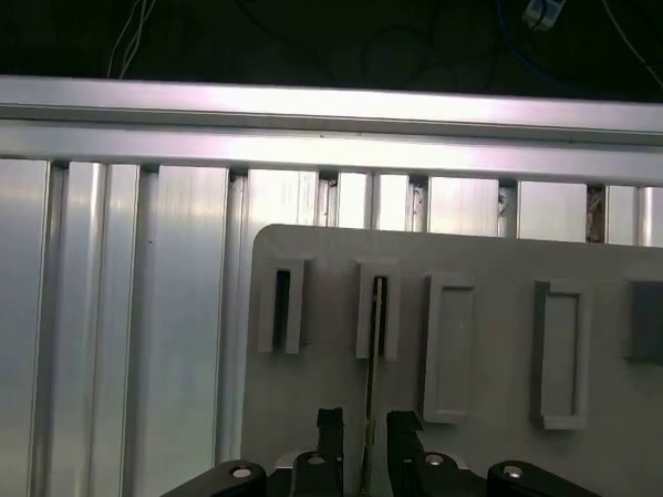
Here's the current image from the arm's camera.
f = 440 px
Give me the depth of the gray fixture plate located at (493, 245). In inches, please. Number only.
7.2
What's the range from the camera to the raised slot holder located at (392, 316)? In inches, please. Number only.
6.7
Please report the distance between the lens and pixel (38, 272). In inches, please. Number only.
7.6
Measured from the camera, is pixel (18, 14) farther than pixel (194, 415)?
yes
Can you tell me which is farther away, pixel (633, 203) or pixel (281, 29)?
pixel (281, 29)
Estimate the real-world distance between the gray fixture plate located at (493, 245) and the raised slot holder located at (392, 316). In inches, please. Number only.
2.1
Range to pixel (526, 272)? In inches, please. Number only.
7.2
